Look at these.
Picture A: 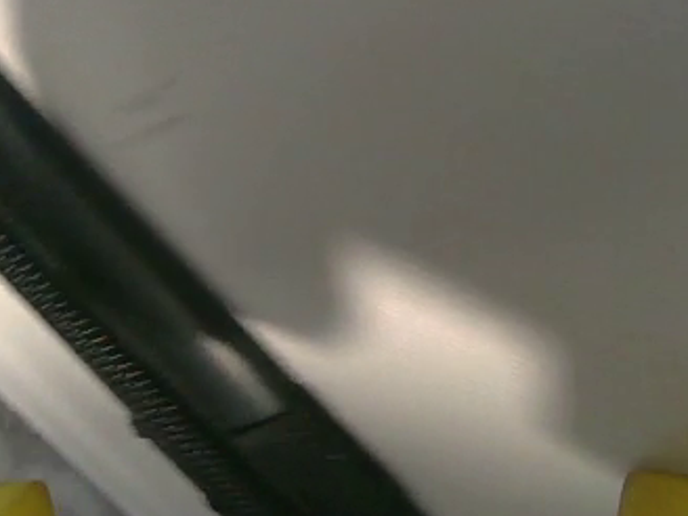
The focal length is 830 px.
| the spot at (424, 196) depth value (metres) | 0.08 |
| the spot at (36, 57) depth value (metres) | 0.09 |
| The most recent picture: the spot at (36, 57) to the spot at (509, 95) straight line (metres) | 0.06 |
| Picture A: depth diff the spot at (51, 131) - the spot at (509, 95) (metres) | 0.03 |
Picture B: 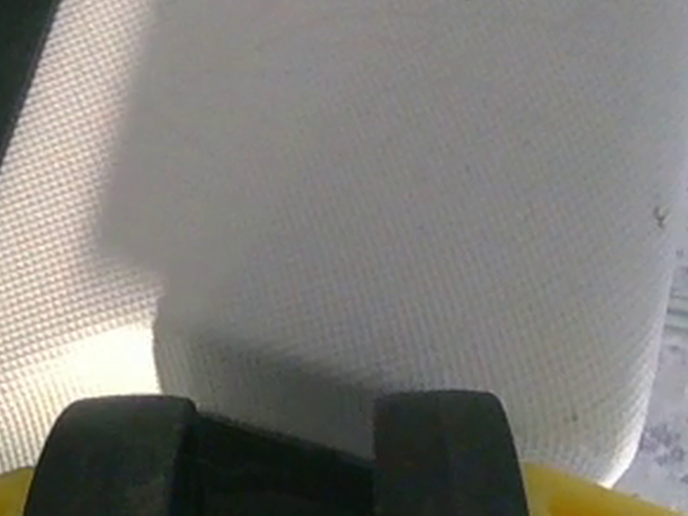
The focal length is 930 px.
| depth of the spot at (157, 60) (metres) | 0.13 |
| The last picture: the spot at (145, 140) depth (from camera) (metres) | 0.13 |
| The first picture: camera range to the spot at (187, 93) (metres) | 0.09 |
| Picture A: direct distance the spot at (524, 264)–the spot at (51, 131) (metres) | 0.06 |
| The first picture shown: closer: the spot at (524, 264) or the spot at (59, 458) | spot at (524, 264) |
